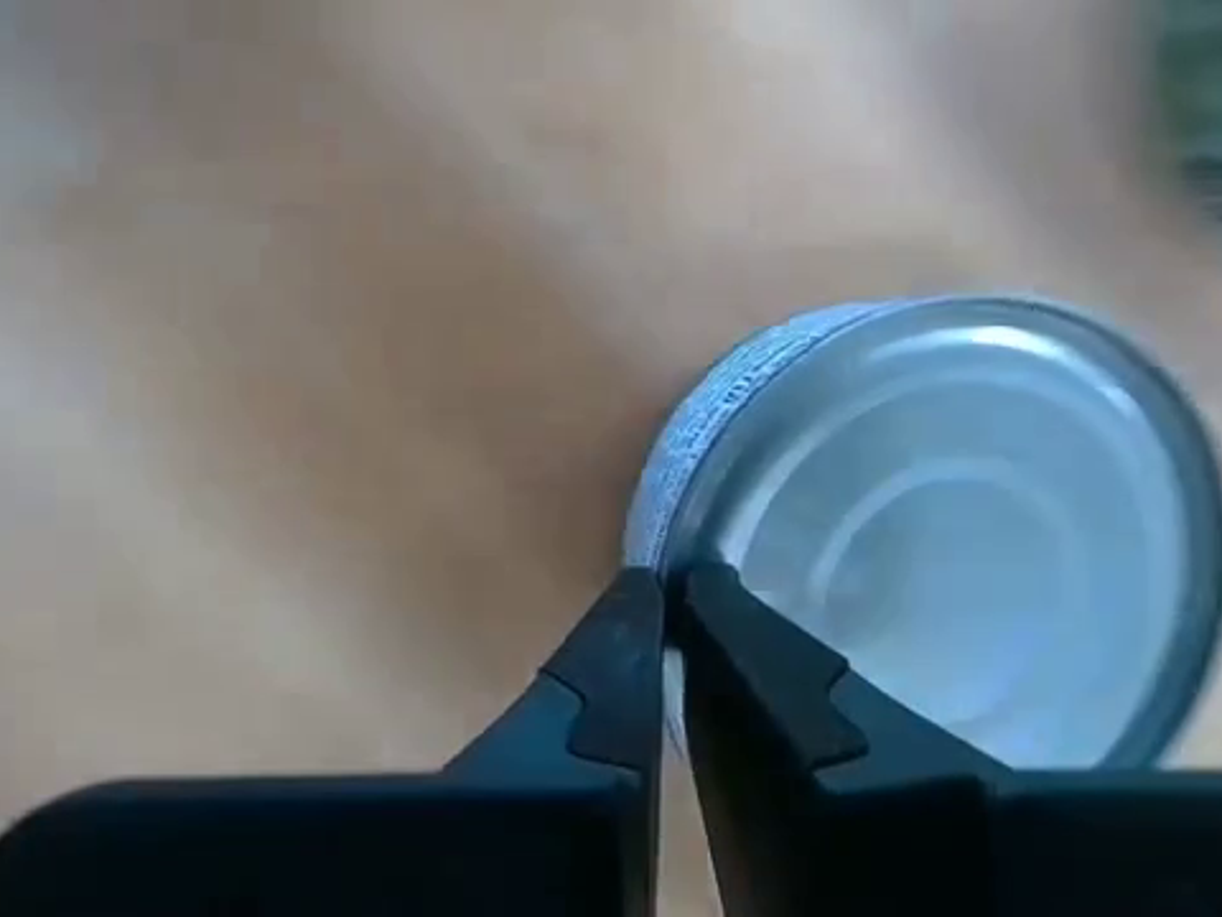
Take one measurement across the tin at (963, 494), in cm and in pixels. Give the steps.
Actual size ~ 9.2 cm
Endpoints: (717, 364), (1221, 631)
Size in the image = sqrt((1221 - 717)**2 + (631 - 364)**2) = 570 px
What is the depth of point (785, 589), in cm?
11.9
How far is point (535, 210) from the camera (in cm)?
11.8
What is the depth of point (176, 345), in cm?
11.4
